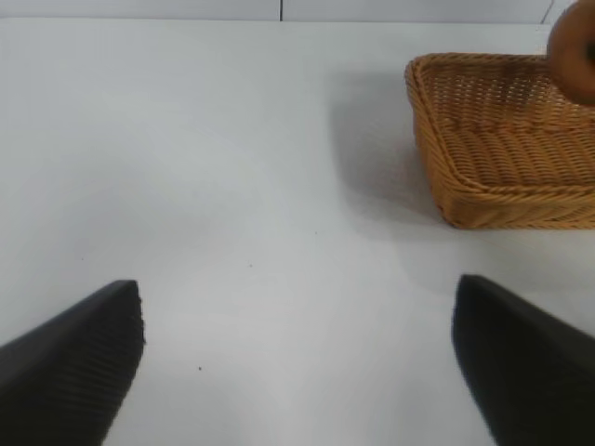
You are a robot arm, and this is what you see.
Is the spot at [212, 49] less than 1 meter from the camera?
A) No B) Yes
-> B) Yes
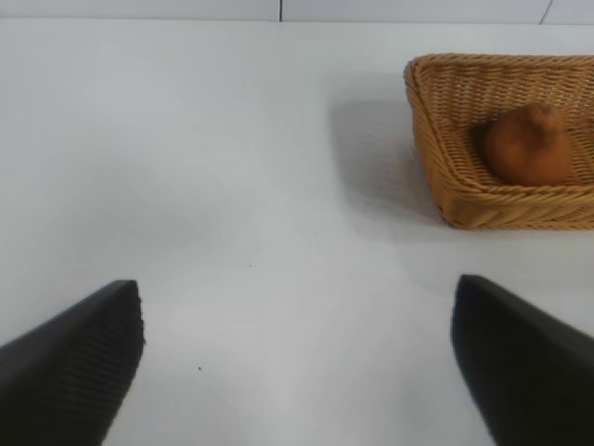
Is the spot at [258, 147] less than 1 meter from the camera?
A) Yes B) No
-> A) Yes
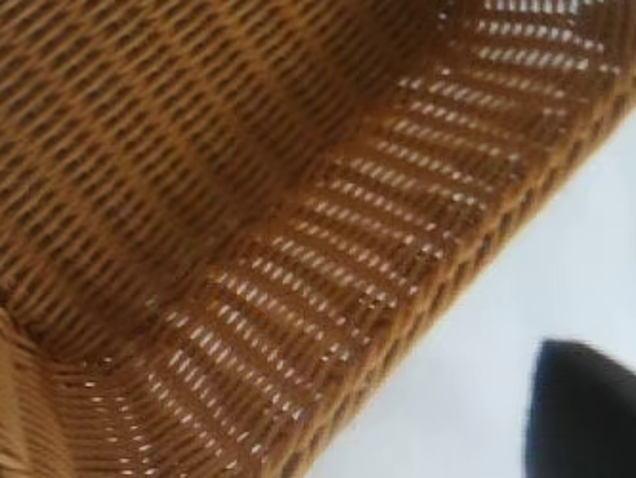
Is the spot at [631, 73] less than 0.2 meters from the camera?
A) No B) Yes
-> A) No
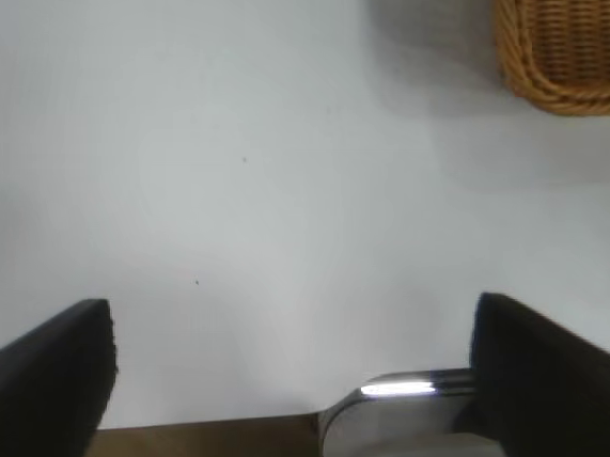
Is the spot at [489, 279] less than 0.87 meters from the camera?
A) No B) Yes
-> B) Yes
